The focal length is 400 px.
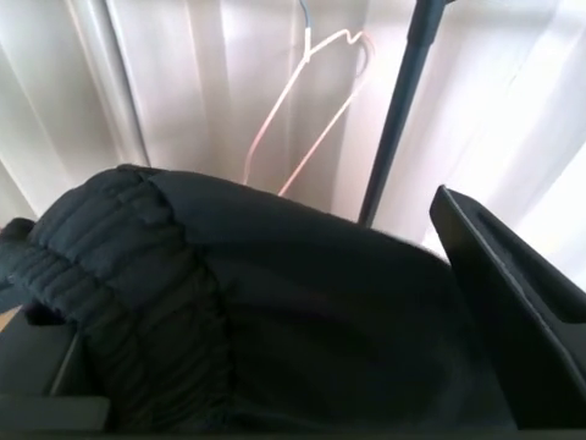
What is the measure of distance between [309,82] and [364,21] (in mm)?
136

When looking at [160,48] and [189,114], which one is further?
[189,114]

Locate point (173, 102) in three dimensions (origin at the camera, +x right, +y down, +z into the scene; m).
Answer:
(-0.224, -0.222, 0.733)

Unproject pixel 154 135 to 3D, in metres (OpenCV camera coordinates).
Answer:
(-0.274, -0.168, 0.768)

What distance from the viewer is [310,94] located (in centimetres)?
69.7

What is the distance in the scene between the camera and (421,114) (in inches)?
27.77

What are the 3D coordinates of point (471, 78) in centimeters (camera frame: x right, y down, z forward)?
(27.7, -21.9, 63.3)

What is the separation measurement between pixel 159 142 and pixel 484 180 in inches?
25.42

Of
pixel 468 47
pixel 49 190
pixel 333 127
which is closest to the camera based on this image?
pixel 468 47

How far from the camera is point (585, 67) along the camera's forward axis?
0.597m

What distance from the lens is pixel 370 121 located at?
71.6 centimetres

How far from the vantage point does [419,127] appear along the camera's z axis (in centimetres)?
73.1

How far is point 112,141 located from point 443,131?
0.678 m

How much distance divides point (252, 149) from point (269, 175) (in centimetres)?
8.1

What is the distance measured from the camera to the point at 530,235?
0.882 meters

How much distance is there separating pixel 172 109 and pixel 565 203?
78.3cm

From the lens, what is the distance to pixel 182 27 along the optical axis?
2.022 feet

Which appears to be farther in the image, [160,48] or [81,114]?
[81,114]

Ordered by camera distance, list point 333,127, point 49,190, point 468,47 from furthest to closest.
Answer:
point 49,190 > point 333,127 > point 468,47

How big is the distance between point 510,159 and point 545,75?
0.175 meters

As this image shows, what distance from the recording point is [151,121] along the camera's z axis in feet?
2.439

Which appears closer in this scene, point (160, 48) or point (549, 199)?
point (160, 48)

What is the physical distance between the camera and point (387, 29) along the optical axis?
58.6 centimetres
